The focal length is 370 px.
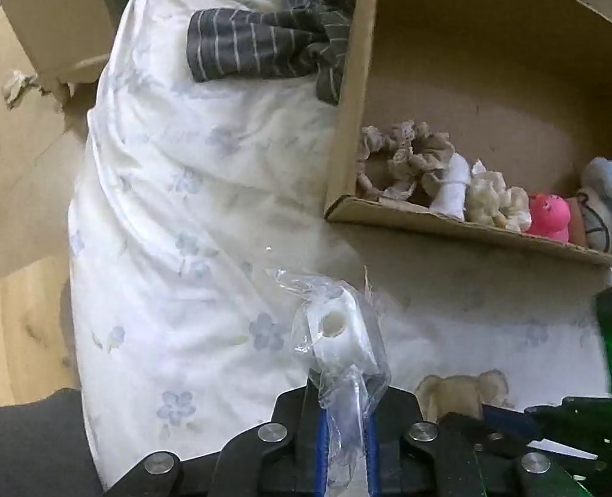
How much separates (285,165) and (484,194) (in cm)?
13.6

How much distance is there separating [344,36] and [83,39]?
2.421 ft

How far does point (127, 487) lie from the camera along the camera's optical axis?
2.30 inches

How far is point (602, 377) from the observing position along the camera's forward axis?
0.219 meters

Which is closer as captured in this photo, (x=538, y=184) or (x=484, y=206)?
(x=484, y=206)

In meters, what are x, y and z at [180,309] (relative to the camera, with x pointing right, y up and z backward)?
(-0.078, -0.037, -0.217)

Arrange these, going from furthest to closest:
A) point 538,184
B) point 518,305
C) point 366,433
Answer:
point 538,184
point 518,305
point 366,433

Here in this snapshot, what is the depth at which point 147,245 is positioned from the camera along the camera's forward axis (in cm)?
22.9

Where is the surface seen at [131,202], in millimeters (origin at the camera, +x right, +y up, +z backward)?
(-125, 33, -240)

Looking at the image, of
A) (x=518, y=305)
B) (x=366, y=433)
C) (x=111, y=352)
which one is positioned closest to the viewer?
(x=366, y=433)

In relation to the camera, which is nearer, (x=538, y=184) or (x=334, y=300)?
(x=334, y=300)

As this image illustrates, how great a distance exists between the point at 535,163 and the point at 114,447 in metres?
0.377

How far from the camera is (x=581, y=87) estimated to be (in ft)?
0.863

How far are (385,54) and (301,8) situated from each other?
100 millimetres

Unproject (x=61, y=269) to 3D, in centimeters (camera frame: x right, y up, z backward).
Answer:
(-43.2, -3.2, -54.4)

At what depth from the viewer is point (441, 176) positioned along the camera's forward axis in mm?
226

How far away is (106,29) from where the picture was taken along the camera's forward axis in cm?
62.5

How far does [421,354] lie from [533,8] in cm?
26.5

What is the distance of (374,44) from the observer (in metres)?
0.259

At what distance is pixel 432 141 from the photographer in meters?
0.229

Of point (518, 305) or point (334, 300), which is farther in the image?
point (518, 305)

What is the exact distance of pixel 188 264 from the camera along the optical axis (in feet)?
0.746

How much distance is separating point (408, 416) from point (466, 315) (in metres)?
0.169
